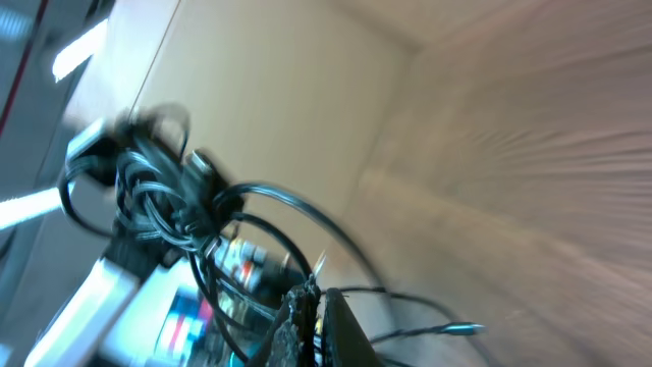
<question>Please tell me the depth of the spot at pixel [279, 122] as seen from the camera. (Unit: centimeters)</question>
<answer>99.3 cm</answer>
<question>Quick one: the spot at pixel [597, 201] or the spot at pixel [460, 107], which is farther out from the camera?</question>
<answer>the spot at pixel [460, 107]</answer>
<question>How far apart are the spot at pixel [256, 24] and the spot at pixel [597, 201] in real space, point to point in centimeters?</question>
<answer>91.3 cm</answer>
<question>Tell me how far into the scene the spot at pixel [256, 24] sits, measured from the camera. (Unit: centimeters)</question>
<answer>94.9 cm</answer>
<question>At what distance from the camera does the spot at pixel [304, 329] appear in centimeters?</question>
<answer>6.8 cm</answer>
<question>Is the spot at pixel [365, 76] or is the spot at pixel [102, 296] the farther one from the camera?</question>
<answer>the spot at pixel [365, 76]</answer>
